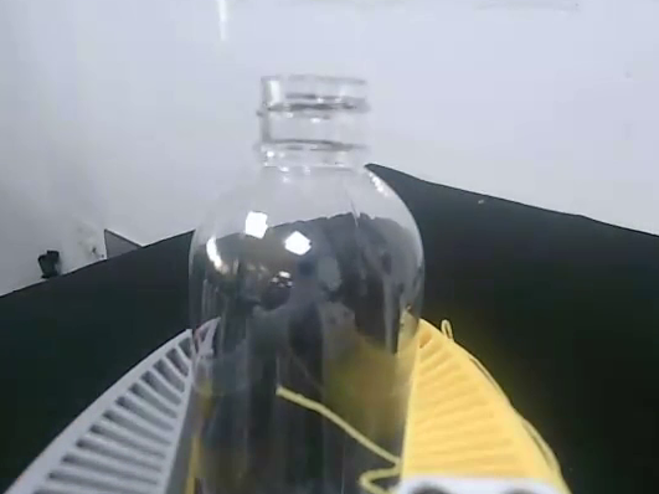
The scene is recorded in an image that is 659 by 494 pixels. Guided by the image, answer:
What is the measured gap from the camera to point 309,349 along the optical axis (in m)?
0.094

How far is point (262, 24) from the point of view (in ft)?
2.780

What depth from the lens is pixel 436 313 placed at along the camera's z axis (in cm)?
44.9

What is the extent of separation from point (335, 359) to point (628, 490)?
0.873 feet

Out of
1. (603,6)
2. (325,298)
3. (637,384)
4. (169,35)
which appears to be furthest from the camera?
(169,35)

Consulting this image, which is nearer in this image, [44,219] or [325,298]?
[325,298]

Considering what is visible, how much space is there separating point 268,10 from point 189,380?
82.3 cm

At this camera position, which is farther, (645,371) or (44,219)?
(44,219)

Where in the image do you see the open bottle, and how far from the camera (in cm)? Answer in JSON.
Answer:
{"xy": [305, 314], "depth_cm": 9.3}

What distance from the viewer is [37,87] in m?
1.389

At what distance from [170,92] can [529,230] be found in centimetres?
74.0

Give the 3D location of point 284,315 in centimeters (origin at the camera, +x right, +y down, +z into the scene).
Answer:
(-0.7, 1.1, 9.3)

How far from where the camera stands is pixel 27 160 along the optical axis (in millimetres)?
1457

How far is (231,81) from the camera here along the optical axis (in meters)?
0.931

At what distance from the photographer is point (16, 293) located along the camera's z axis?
15.33 inches

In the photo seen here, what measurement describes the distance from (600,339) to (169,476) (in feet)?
1.281

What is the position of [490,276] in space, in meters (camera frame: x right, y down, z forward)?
(0.140, 0.025, 0.502)

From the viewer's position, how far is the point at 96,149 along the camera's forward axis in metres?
1.297
